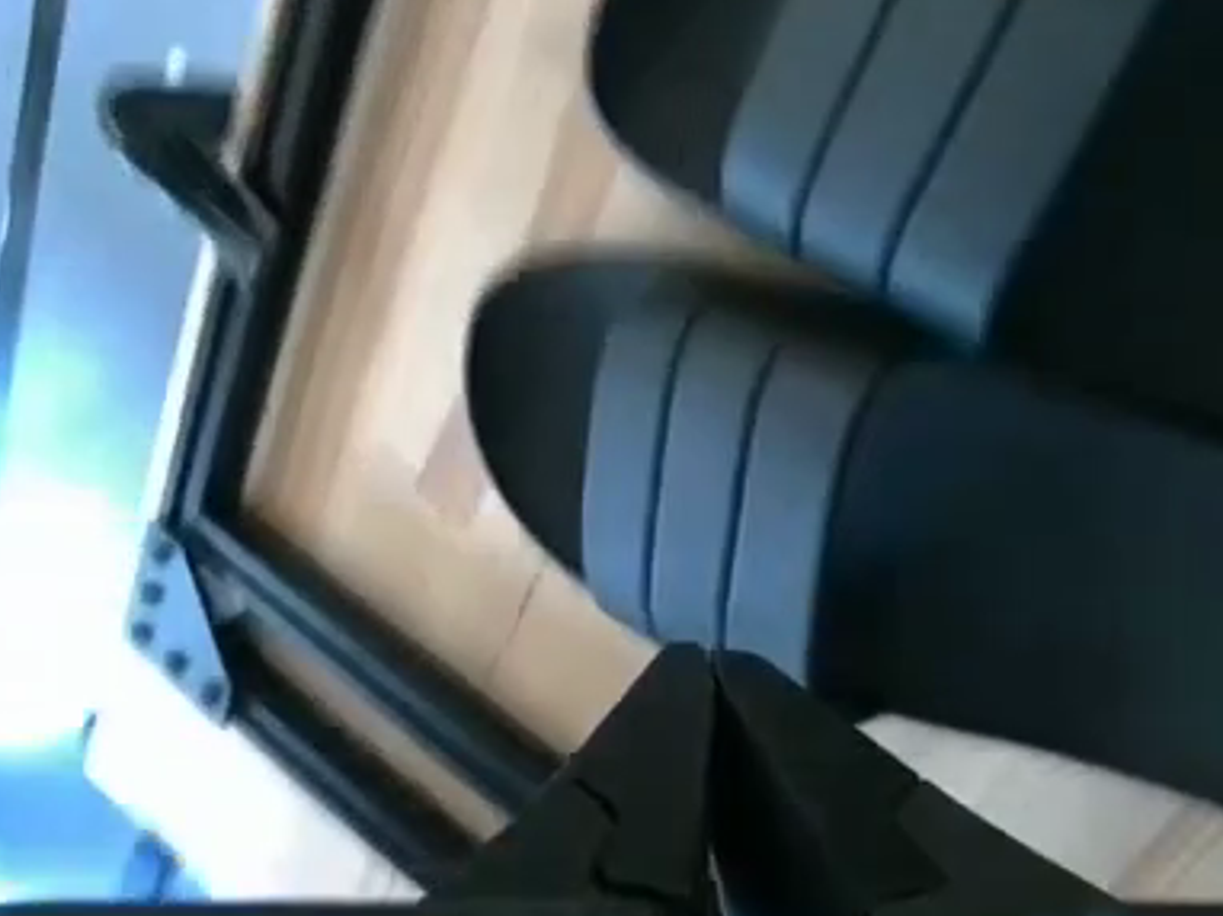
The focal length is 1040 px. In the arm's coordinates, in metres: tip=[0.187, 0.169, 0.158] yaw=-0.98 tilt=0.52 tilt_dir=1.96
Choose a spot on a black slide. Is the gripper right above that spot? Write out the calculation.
Black slide: pixel (1038, 574)
Going straight down, the gripper lands at: (974, 480)
Error right in the picture ~ 0.014 m
Error up in the picture ~ -0.021 m
Picture right, in the arm's axes = (cos(yaw), sin(yaw)) = (cos(-0.98), sin(-0.98)) = (0.557, -0.830)
Picture up, in the arm's axes = (-sin(yaw), cos(yaw)) = (0.830, 0.557)
Move = error right * picture right + error up * picture up = 0.014 * (0.557, -0.830) + (-0.021) * (0.830, 0.557) = (-0.010, -0.023) m
Target = tip + move = (0.187, 0.169) + (-0.010, -0.023) = (0.177, 0.146) m
Length of the move = sqrt((-0.010)**2 + (-0.023)**2) = 0.025 m
Lined up (within 0.02 m)? 0.025 >= 0.02, so no
